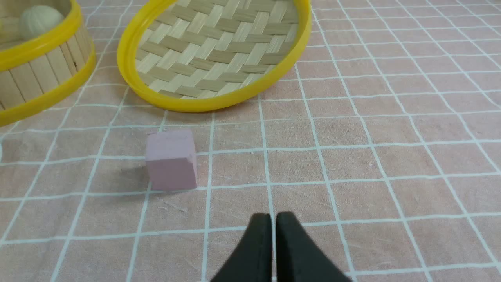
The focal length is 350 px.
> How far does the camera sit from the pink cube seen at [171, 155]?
~26.5 centimeters.
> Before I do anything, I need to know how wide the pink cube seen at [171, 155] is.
~3.7 centimeters.
